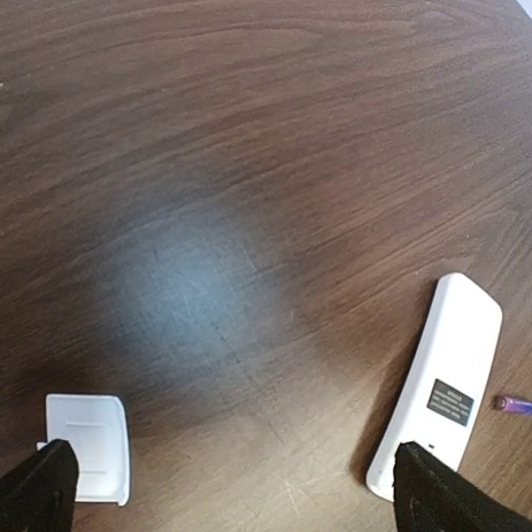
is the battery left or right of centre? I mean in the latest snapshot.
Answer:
right
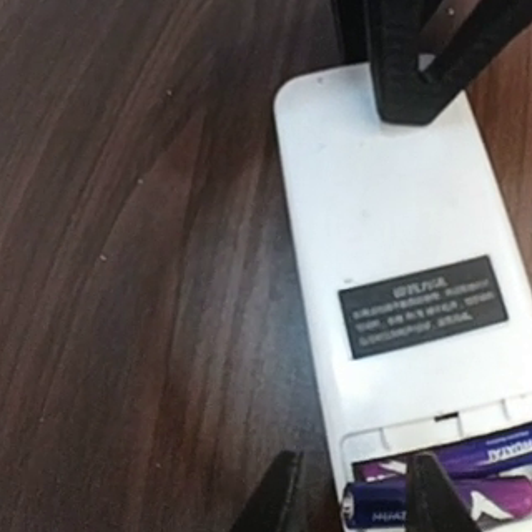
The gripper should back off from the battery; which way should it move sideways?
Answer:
left
